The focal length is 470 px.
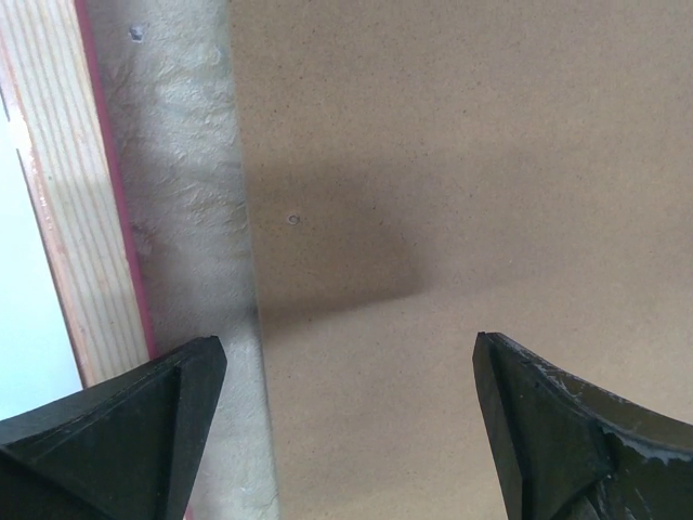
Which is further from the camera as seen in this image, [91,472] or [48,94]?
[48,94]

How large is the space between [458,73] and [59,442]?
5.59 inches

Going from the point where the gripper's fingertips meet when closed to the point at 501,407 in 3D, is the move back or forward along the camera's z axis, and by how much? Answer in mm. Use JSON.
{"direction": "back", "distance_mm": 22}

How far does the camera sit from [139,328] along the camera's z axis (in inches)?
5.44

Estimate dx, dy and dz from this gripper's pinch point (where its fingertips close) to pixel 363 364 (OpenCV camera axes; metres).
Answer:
(0.006, 0.012, 0.024)

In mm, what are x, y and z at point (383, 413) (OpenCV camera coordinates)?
(15, 61, 183)

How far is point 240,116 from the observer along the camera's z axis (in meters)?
0.132

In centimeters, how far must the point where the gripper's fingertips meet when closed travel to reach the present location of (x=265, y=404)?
4.1

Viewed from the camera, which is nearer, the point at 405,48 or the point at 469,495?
the point at 405,48

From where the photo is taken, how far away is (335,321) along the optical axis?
0.534 feet

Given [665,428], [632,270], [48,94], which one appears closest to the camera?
[665,428]

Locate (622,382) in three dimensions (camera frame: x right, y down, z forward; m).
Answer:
(0.145, 0.065, 0.234)

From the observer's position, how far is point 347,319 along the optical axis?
0.539ft

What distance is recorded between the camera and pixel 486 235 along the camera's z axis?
17.4cm

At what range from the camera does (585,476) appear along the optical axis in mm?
76

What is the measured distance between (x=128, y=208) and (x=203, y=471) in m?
0.094

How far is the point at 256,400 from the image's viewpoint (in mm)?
162

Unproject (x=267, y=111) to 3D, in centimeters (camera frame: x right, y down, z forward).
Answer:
(-2.2, -4.2, 13.4)

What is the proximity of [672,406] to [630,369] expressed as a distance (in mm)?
60

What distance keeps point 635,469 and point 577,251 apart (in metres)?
0.148

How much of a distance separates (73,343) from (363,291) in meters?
0.089

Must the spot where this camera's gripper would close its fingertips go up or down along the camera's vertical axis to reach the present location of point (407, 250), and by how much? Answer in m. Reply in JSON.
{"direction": "up", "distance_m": 0.030}

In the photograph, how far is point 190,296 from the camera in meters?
0.143

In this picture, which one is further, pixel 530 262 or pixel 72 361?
pixel 530 262

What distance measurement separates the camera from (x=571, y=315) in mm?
204

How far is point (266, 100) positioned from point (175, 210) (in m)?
0.040

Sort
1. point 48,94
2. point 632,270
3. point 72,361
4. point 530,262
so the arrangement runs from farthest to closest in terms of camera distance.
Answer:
point 632,270 → point 530,262 → point 72,361 → point 48,94
